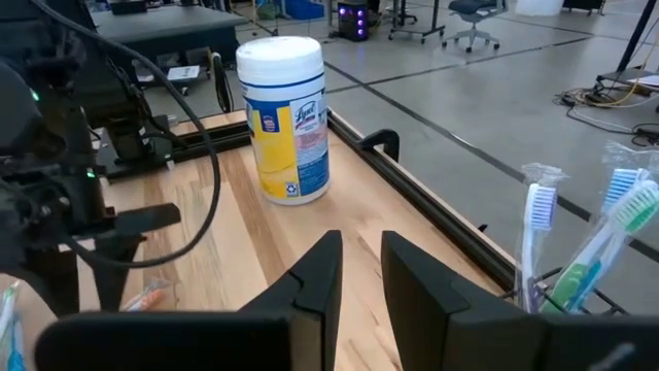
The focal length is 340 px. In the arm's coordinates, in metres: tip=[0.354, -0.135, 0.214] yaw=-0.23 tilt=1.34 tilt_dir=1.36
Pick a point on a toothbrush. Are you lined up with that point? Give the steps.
Toothbrush: at (541, 196)
Going straight down, the gripper lands: below the picture
Offset right in the picture ≈ 0.127 m
Offset up in the picture ≈ 0.101 m
Picture right, in the arm's axes = (cos(yaw), sin(yaw)) = (cos(-0.23), sin(-0.23)) = (0.974, -0.228)
Picture up, in the arm's axes = (-sin(yaw), cos(yaw)) = (0.228, 0.974)
Move = offset right × picture right + offset up × picture up = 0.127 × (0.974, -0.228) + 0.101 × (0.228, 0.974) = (0.147, 0.069) m
Target = tip + move = (0.354, -0.135) + (0.147, 0.069) = (0.501, -0.066) m
Distance to move = √(0.147² + 0.069²) = 0.162 m
Lined up (within 0.02 m)? 0.162 ≥ 0.02, so no
